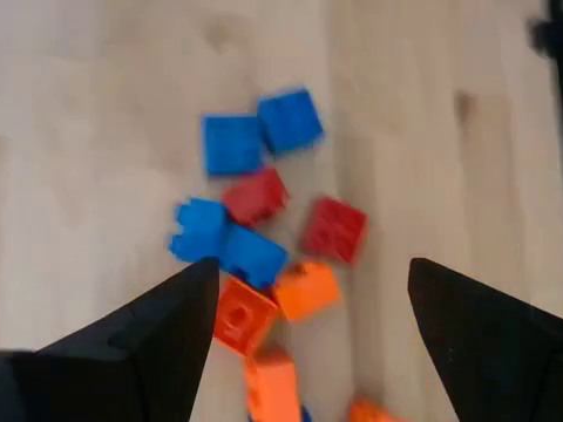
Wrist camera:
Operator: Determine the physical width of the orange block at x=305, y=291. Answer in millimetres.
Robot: 35 millimetres
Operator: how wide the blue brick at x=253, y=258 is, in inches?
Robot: That'd be about 1.3 inches.
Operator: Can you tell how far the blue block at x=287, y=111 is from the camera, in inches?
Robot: Somewhere near 9.1 inches.
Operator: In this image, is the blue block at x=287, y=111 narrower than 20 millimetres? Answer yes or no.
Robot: no
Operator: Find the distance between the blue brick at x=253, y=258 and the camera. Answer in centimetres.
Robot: Approximately 20.9 centimetres.
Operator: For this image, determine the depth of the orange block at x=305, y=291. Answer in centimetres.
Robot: I'd say 21.7 centimetres.
